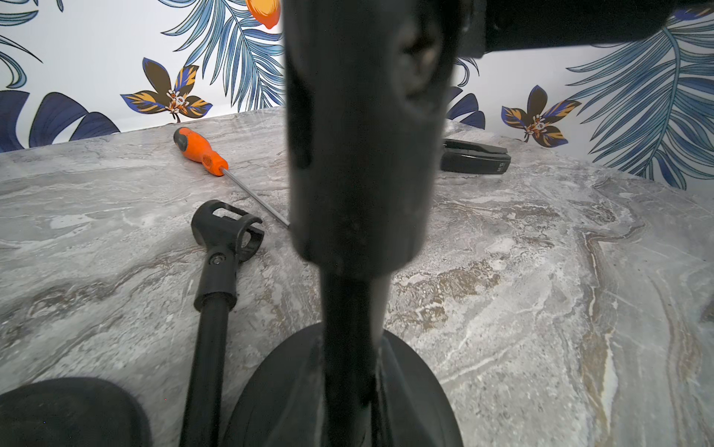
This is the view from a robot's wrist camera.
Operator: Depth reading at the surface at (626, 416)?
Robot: 14.4 centimetres
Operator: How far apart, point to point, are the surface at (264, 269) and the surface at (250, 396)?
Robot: 9.1 centimetres
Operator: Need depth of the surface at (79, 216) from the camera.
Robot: 23.4 centimetres
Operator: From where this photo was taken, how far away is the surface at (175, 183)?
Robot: 29.0 centimetres
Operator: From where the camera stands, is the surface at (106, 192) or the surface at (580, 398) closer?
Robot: the surface at (580, 398)
